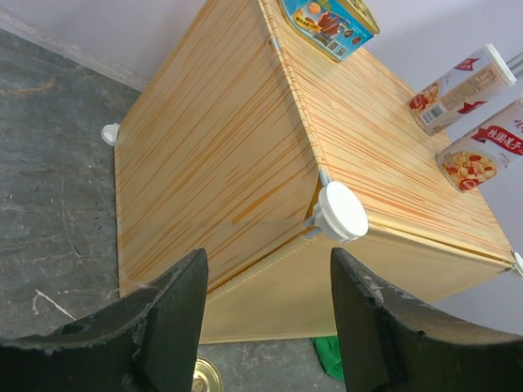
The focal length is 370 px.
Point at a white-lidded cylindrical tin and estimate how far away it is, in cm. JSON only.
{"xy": [513, 134], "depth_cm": 42.2}
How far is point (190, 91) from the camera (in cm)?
37.9
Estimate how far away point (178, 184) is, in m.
0.360
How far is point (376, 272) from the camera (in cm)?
34.1
